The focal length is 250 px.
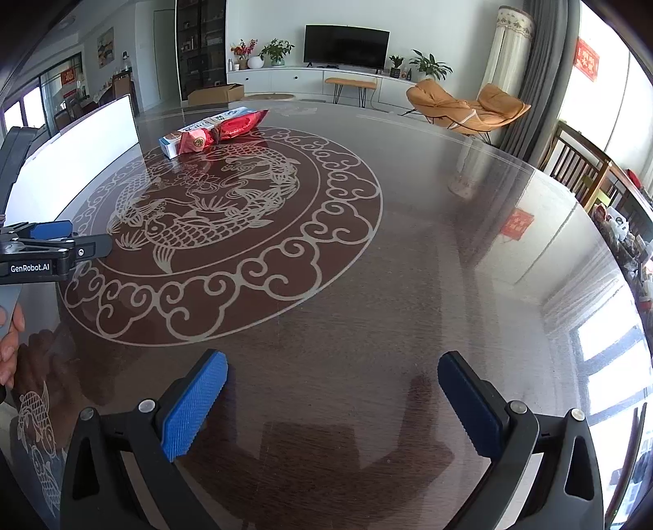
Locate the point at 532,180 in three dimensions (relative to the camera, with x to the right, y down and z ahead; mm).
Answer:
(372, -183, 325)

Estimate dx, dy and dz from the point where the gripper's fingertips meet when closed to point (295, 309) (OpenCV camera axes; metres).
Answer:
(-0.020, -0.021, 0.005)

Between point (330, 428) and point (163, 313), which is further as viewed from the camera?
point (163, 313)

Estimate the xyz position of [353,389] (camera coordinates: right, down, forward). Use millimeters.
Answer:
(11, 52, 110)

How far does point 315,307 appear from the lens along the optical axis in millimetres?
136

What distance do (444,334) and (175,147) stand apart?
1.116ft

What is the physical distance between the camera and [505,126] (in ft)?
5.439

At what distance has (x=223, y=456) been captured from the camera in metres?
0.084

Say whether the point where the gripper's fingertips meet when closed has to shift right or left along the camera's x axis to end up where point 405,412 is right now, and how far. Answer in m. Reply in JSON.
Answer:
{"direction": "right", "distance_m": 0.034}

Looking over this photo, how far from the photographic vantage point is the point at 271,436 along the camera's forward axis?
94 mm

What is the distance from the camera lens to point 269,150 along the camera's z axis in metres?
0.252

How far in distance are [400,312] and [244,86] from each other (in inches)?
126.88

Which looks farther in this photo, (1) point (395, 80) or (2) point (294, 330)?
(1) point (395, 80)

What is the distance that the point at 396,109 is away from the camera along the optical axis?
209.1 cm

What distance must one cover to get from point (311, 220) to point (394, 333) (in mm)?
100

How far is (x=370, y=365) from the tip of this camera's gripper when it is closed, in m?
0.022

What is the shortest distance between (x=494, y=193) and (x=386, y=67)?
2.707 metres

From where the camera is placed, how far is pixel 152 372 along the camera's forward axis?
4.00 inches

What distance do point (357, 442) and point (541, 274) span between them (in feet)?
0.708

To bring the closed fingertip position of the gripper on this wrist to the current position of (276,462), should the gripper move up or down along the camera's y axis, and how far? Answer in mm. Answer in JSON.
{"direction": "down", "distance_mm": 43}

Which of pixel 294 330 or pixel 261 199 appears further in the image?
pixel 261 199

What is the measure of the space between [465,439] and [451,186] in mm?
241

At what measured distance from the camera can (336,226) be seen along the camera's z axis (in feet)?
0.583

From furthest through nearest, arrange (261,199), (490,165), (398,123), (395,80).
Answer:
(395,80) > (398,123) > (490,165) > (261,199)

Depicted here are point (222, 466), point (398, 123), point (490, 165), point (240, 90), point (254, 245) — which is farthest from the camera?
point (240, 90)

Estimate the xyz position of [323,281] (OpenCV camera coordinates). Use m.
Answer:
(-0.005, 0.001, 0.147)

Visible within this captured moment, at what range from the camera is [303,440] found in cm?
9.4
